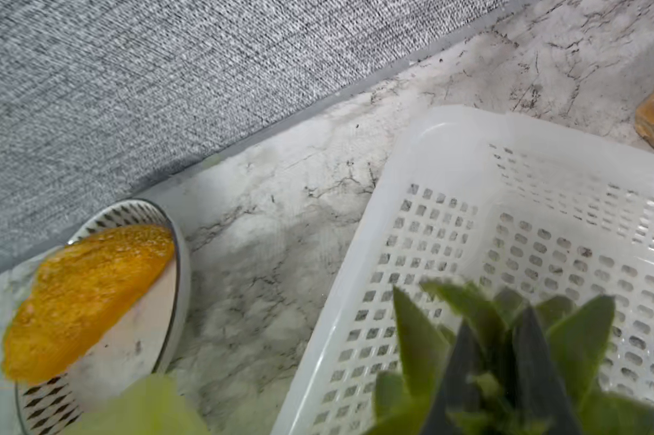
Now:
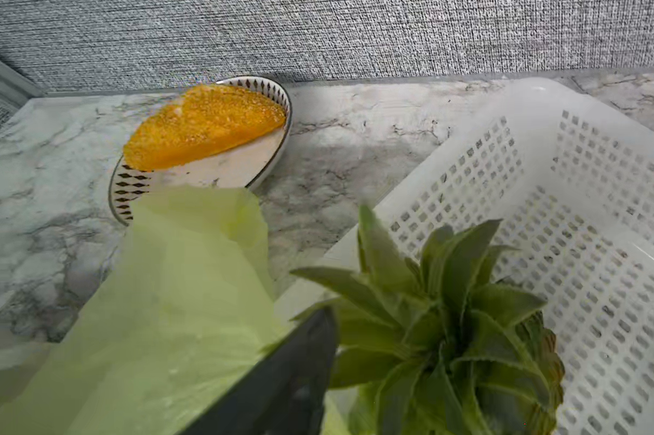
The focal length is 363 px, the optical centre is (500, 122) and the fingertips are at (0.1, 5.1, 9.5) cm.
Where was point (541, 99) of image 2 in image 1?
[454, 137]
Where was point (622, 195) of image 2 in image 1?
[607, 214]
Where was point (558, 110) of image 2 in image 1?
[482, 144]
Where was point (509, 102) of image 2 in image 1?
[418, 150]
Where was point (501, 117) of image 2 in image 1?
[412, 182]
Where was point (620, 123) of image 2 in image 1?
[565, 140]
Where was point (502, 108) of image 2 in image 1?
[411, 161]
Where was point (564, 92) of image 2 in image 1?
[477, 121]
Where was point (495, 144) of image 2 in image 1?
[425, 204]
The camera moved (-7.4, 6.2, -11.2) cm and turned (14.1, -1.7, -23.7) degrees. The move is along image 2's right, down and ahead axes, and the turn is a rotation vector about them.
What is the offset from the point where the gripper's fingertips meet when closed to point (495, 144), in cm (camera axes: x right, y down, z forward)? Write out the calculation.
Match in image 1: (425, 204)
Lens distortion: small
With the camera's turn undone = (425, 204) rotated by (-14.1, 1.7, 23.7) degrees = (383, 262)
Disparity in y = 262 - 144 = 118 px
Pixels from centre = 262 - 122 = 140 px
Depth = (focal length * move down - pixels from centre * move ahead) / disparity = (363 * 6.2 - 140 * (-11.2)) / 118 = (2250.6 - (-1568)) / 118 = 3818.6 / 118 = 32.4 cm
Right of the camera: about -0.4 cm
Down from the camera: about 1.8 cm
Offset = (right, down, depth) - fingertips = (-0.4, 1.8, 32.4) - (0.1, 5.1, 9.5) = (-0.5, -3.3, 22.9) cm
Is that point where the fingertips would close? no
